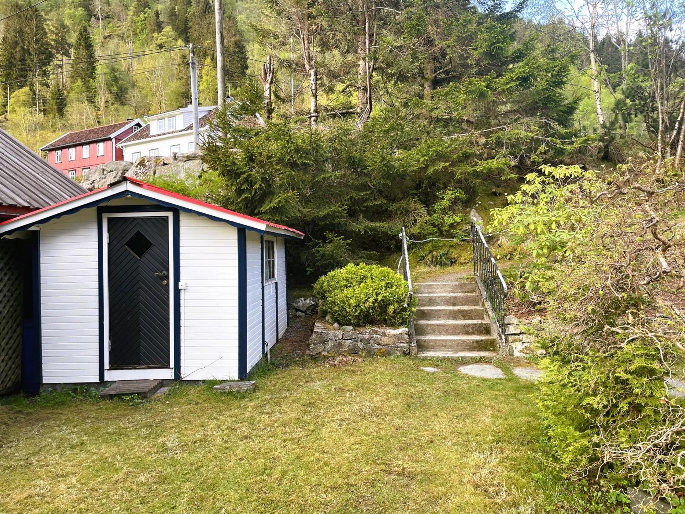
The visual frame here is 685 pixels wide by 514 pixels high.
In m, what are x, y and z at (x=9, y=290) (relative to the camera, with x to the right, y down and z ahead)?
(-4.58, 0.46, 5.39)

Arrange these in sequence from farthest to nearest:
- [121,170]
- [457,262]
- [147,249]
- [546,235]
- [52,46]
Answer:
[52,46]
[121,170]
[457,262]
[147,249]
[546,235]

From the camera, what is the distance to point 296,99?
16.3 meters

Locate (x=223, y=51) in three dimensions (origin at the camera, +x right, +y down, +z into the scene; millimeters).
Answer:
(-4665, -8038, 15344)

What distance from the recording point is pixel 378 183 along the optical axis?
1036 centimetres

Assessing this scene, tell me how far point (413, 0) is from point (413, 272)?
911cm

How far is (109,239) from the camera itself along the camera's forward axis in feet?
17.9

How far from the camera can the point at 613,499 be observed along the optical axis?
2.50 m

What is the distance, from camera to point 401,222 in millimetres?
10773

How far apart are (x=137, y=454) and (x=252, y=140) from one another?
6200 millimetres

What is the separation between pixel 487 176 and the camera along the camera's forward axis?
1219cm

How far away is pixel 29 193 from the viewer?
269 inches

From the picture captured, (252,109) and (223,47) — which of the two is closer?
(252,109)

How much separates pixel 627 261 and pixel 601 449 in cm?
119

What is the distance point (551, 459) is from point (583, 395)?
73 centimetres

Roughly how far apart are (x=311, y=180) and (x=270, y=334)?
159 inches

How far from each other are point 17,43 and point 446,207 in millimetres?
46304

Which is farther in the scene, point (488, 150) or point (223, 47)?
point (223, 47)

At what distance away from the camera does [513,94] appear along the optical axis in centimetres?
1209

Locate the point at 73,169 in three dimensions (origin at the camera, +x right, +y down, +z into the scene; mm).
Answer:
(-22869, -7409, 33375)

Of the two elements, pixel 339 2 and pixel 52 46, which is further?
pixel 52 46

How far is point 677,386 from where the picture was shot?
4.44 m

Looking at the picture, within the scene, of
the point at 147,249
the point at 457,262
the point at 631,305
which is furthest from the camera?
the point at 457,262
